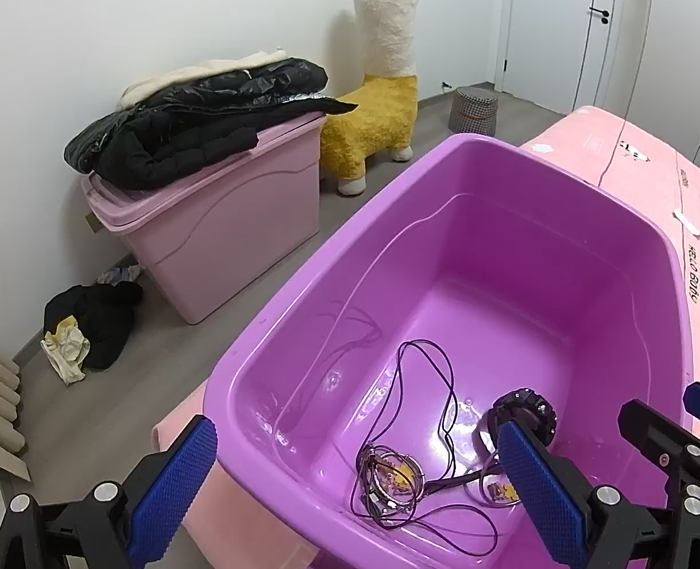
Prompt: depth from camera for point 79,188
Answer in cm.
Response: Around 89.6 centimeters

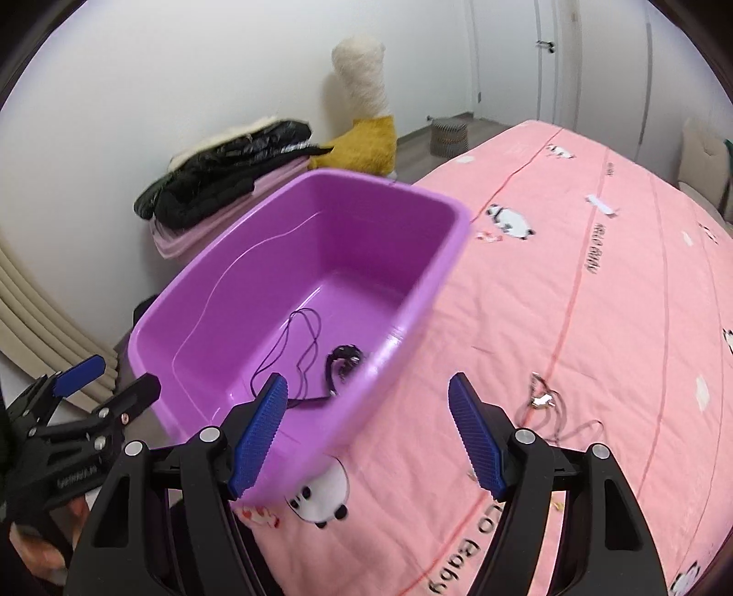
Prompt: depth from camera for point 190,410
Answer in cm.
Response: Around 23.7 centimeters

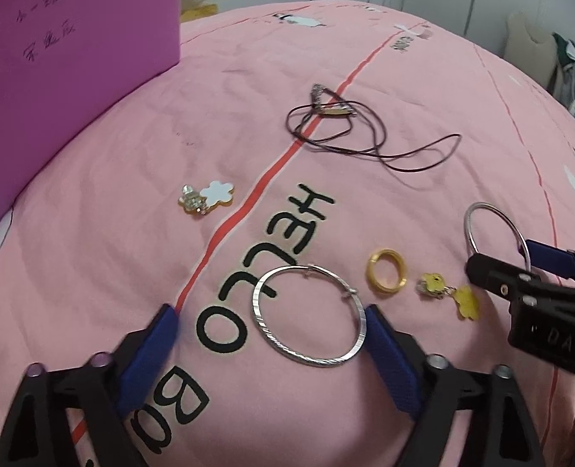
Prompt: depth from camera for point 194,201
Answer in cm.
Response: Around 13.5 centimeters

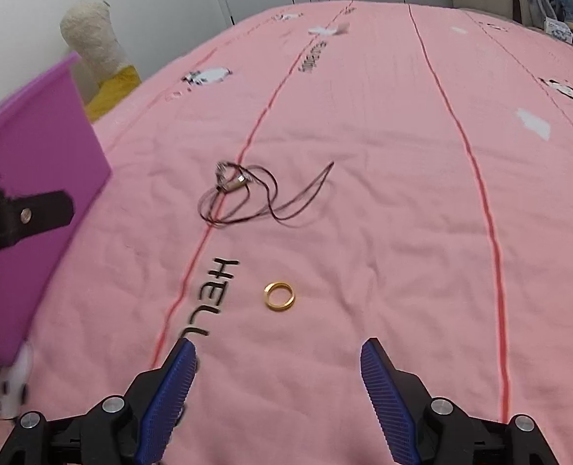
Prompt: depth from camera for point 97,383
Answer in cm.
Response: Around 18.1 centimeters

